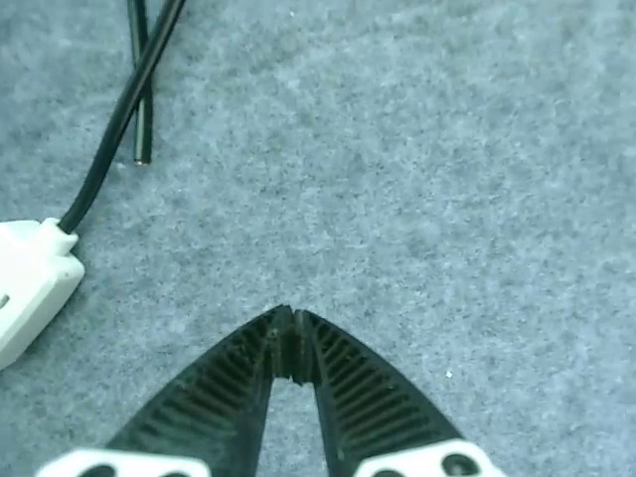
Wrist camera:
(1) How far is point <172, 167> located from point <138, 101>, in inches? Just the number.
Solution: 1.0
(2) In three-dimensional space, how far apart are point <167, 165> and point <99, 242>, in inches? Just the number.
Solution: 1.5
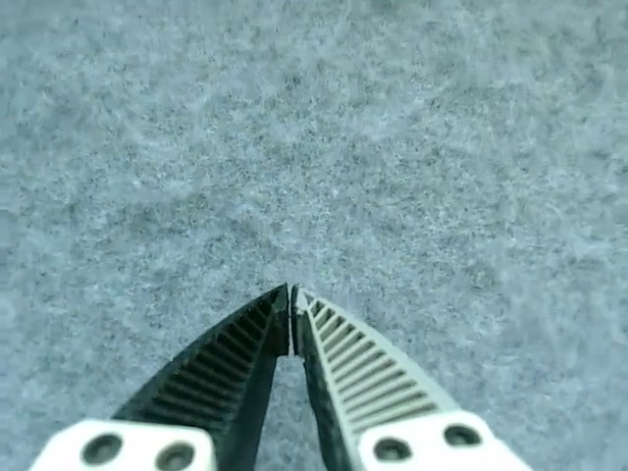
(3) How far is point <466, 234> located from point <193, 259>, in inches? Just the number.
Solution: 3.4
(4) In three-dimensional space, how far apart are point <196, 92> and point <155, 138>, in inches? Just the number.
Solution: 0.8
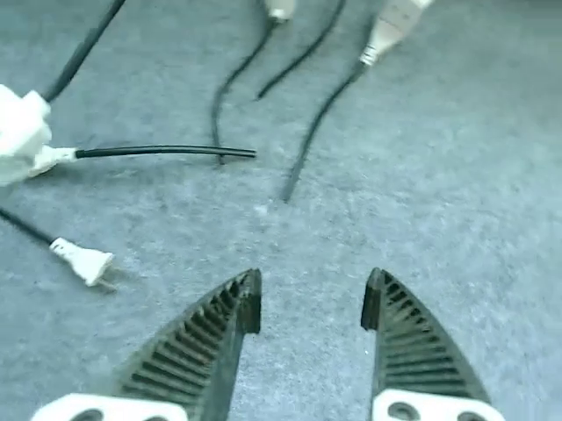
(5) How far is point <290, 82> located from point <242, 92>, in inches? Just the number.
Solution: 1.6
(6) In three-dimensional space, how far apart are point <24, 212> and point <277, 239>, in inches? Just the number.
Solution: 7.2
